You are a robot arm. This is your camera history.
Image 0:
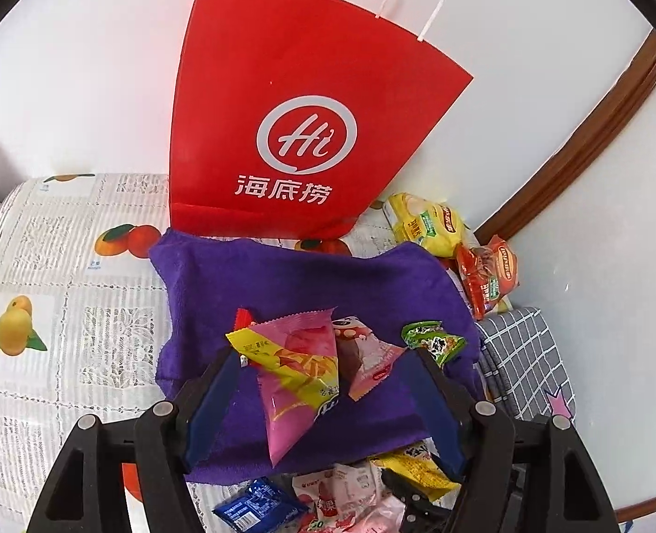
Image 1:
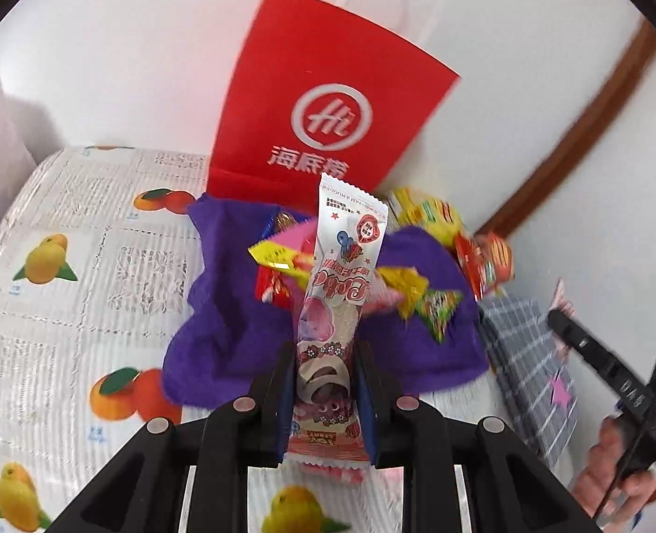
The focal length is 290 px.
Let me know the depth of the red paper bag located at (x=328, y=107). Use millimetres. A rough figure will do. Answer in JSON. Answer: {"value_mm": 267}
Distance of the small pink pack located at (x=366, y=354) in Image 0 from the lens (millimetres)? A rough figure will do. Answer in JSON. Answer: {"value_mm": 238}
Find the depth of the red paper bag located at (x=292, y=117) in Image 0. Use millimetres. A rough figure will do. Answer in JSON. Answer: {"value_mm": 201}
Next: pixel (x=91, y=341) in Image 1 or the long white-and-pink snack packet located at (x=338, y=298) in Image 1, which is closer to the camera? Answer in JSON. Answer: {"value": "long white-and-pink snack packet located at (x=338, y=298) in Image 1"}
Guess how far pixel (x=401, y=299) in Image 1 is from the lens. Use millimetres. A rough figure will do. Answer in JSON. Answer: {"value_mm": 297}
